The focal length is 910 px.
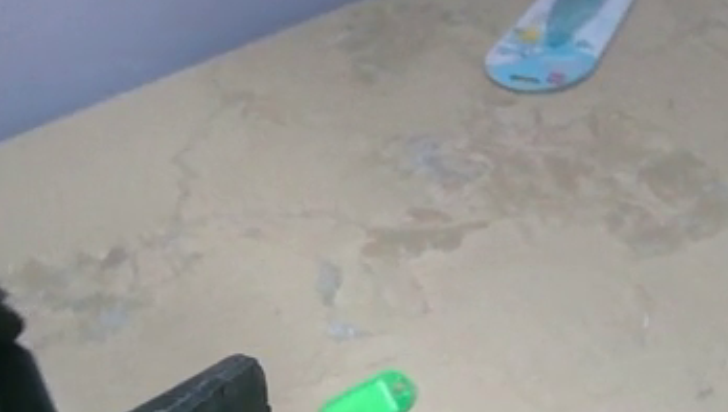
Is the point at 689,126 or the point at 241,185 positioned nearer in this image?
the point at 689,126

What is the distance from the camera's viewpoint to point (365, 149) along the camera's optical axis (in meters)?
0.608

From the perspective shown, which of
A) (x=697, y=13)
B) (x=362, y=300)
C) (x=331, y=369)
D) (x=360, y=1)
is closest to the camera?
(x=331, y=369)

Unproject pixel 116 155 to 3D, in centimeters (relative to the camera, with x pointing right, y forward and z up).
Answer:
(-16.2, 66.1, 3.2)

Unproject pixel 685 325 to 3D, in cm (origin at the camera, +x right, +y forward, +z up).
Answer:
(16.1, 43.5, -5.9)

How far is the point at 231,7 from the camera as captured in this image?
76.5cm

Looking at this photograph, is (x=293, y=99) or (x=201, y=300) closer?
(x=201, y=300)

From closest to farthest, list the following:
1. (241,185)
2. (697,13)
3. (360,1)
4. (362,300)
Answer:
(362,300) → (241,185) → (697,13) → (360,1)

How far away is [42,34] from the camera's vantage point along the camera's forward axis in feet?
2.347

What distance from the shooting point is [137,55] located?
2.464 ft

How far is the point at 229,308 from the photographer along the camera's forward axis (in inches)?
20.45

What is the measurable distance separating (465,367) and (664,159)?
7.53 inches

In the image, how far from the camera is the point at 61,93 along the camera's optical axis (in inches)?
29.19

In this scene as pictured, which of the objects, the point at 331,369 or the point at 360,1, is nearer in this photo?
the point at 331,369

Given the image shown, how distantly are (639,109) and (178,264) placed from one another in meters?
0.301

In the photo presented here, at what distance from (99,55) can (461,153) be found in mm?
309

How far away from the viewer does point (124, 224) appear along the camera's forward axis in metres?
0.599

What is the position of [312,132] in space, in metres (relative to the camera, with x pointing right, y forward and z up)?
(-0.031, 0.635, 0.048)

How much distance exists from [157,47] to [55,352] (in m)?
0.307

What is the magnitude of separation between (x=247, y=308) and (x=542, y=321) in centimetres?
16.3

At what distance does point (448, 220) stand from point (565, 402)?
15.3 cm

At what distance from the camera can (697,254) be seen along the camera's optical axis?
47.1 centimetres

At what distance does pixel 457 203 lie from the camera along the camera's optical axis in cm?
54.5
